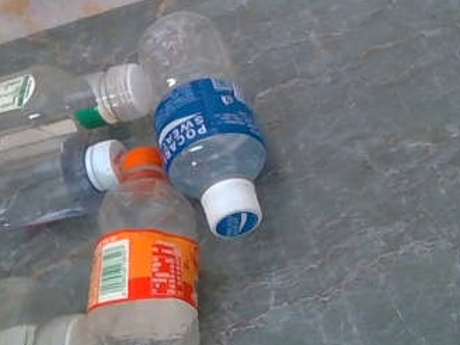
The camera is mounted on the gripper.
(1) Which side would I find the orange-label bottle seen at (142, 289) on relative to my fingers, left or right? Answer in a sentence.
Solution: The orange-label bottle seen at (142, 289) lies to the gripper's left.
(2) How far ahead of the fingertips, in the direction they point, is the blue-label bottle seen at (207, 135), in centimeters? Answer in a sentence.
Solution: Ignoring sideways offset, the blue-label bottle seen at (207, 135) is ahead of the fingertips along the gripper's pointing direction by 20.8 centimeters.
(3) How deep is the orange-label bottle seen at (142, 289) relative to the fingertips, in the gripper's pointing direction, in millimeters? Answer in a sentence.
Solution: Projected onto the approach axis, the distance from the fingertips to the orange-label bottle seen at (142, 289) comes to 144 millimeters.
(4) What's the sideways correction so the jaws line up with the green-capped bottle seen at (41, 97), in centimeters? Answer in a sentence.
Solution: To be in line with the green-capped bottle seen at (41, 97), the fingertips should slide 13.5 centimeters to the left.
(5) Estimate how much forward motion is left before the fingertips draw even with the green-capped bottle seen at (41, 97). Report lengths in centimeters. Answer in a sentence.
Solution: The green-capped bottle seen at (41, 97) lies ahead of the gripper tips, along the gripper axis, by 29.7 centimeters.
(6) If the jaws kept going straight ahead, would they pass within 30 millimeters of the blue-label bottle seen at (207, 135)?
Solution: No
